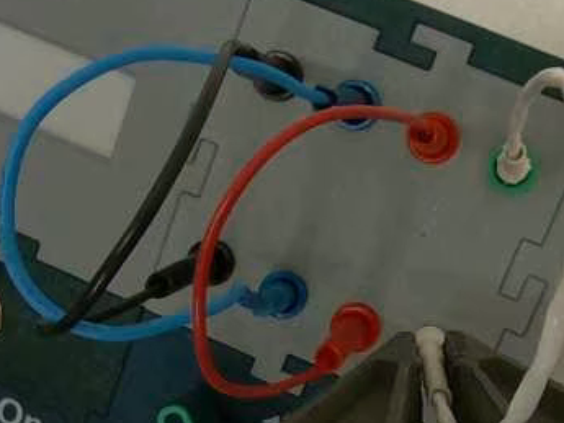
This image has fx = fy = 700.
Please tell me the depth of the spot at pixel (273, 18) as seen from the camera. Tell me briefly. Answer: Depth: 198mm.
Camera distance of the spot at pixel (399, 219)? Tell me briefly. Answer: The spot at pixel (399, 219) sits about 192mm away.
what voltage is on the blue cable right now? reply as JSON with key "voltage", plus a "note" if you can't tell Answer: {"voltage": null, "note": "can't tell from a photo"}
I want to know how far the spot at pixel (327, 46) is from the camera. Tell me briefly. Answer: Around 194mm.
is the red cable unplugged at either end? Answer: No, both ends are plugged in
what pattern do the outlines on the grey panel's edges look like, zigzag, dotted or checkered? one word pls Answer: Jigsaw
